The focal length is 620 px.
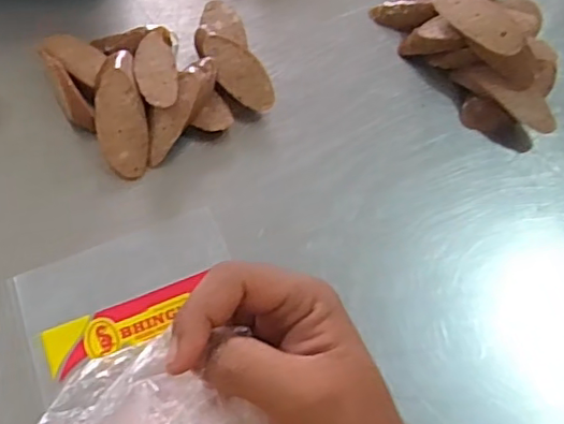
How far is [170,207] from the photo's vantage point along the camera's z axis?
0.471 metres

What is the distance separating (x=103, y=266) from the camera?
450 mm

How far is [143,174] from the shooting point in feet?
1.578

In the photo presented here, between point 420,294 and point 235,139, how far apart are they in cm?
17.9

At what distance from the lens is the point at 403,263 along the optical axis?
48.0cm

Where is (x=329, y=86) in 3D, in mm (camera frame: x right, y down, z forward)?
(37, -108, 533)

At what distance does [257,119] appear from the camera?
20.16 inches

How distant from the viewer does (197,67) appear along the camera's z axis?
0.512 meters

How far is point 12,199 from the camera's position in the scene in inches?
18.35

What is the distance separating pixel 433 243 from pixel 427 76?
0.513 ft

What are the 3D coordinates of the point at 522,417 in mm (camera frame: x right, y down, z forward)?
(146, 125, 445)

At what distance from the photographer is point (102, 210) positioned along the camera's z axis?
0.470m

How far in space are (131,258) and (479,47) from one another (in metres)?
0.323

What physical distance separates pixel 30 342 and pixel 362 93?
1.065 ft

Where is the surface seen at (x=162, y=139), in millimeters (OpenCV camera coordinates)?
(-97, -59, 485)

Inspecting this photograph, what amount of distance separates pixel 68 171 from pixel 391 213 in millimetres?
254

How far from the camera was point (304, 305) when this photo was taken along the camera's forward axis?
314 millimetres
